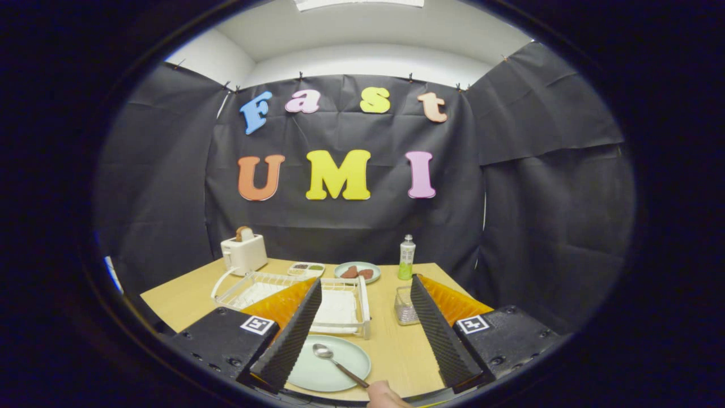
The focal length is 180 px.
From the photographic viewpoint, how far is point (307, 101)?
2.842 ft

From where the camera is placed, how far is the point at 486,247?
35.31 inches

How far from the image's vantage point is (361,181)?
0.935 m

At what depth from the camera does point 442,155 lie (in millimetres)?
934

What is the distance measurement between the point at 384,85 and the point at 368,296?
1.311m

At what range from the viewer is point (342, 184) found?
0.926 m

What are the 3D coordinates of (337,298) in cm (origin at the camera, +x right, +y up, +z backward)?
(-9.2, -31.8, -49.7)

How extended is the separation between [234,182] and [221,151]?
0.269 metres

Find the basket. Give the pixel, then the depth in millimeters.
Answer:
(405,309), 375 millimeters

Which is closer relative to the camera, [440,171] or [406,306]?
[406,306]

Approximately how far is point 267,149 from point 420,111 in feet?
3.116

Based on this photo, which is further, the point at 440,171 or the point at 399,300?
the point at 440,171

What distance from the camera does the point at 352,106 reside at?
907mm

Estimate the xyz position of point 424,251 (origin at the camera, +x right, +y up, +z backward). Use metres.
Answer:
(0.320, -0.271, -0.971)

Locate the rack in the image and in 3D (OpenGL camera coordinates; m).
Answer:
(340, 306), at (-0.080, -0.323, -0.456)

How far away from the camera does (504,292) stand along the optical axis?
65.5cm

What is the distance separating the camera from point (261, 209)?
34.54 inches

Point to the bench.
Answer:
(396,345)

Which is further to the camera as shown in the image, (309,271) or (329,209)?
(329,209)

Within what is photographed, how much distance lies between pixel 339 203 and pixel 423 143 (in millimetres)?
613

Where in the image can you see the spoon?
(323, 351)
